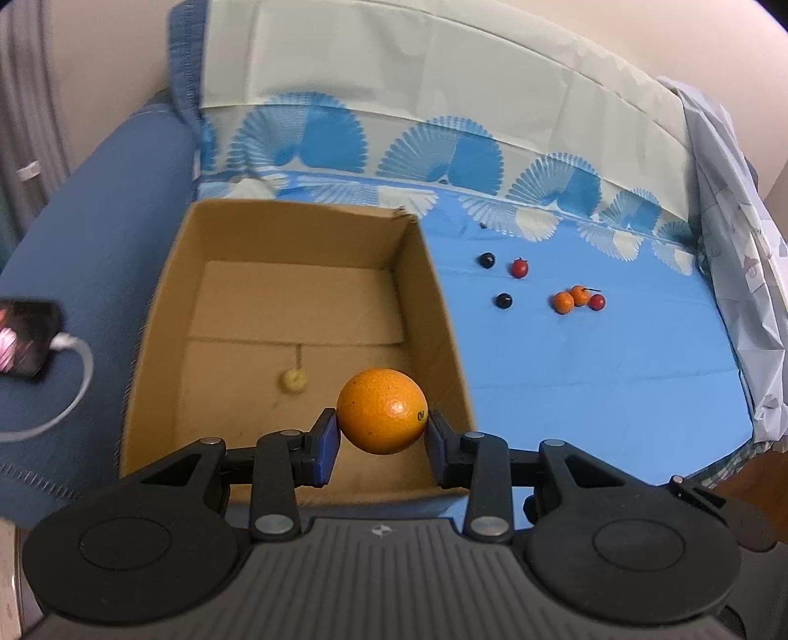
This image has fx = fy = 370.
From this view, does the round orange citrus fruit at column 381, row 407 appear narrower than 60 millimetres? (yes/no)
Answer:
yes
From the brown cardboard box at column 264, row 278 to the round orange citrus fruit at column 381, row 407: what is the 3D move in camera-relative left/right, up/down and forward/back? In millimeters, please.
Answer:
right: 156 millimetres; down: 95 millimetres; back: 327 millimetres
